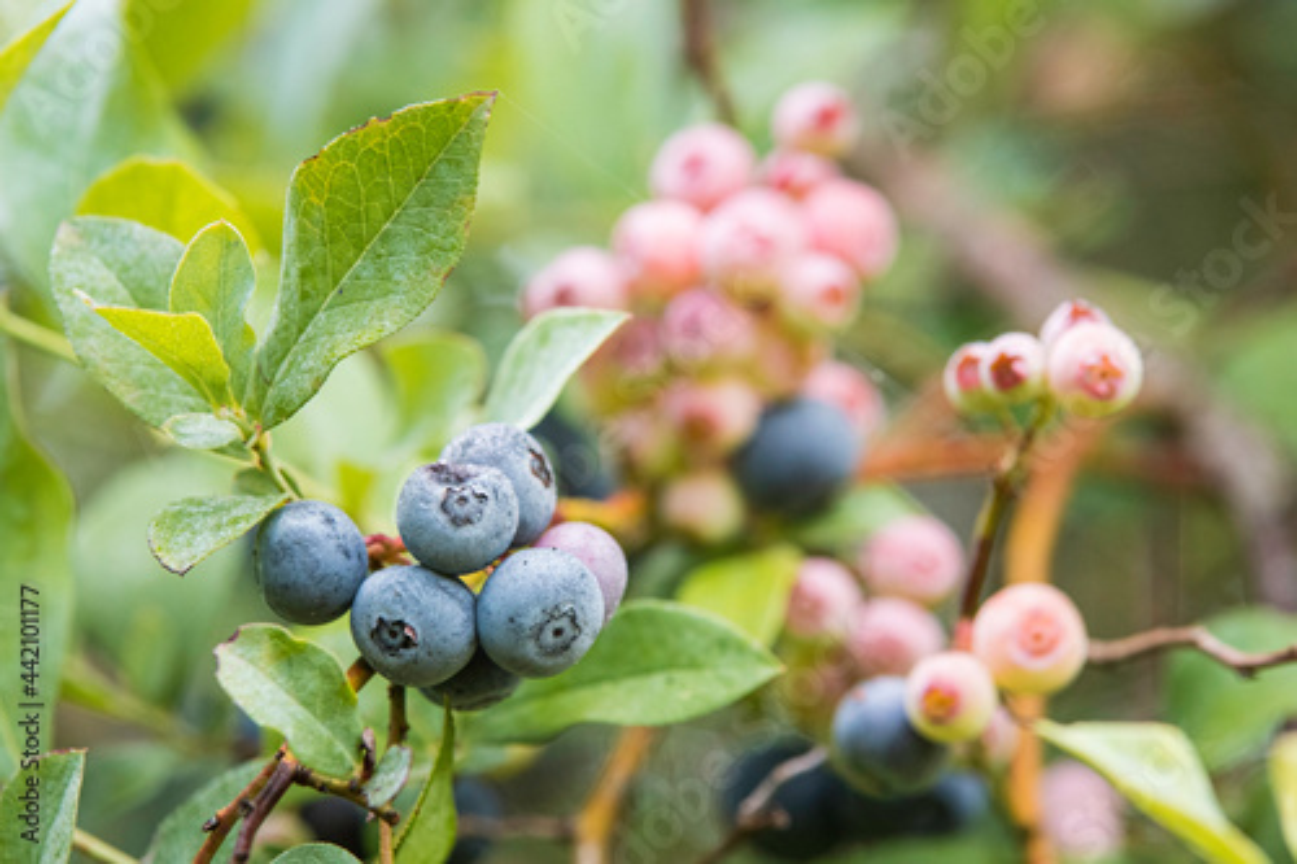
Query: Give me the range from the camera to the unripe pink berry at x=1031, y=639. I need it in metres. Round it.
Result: ~0.24 metres
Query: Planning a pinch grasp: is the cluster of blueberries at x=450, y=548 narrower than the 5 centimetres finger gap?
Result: Yes
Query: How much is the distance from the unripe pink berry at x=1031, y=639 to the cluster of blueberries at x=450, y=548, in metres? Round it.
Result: ~0.07 metres
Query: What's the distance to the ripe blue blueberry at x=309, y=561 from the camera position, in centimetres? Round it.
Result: ~20 centimetres
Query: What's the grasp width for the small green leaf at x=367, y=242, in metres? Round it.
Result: ~0.02 metres
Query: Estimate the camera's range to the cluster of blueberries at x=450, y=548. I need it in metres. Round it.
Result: ~0.20 metres
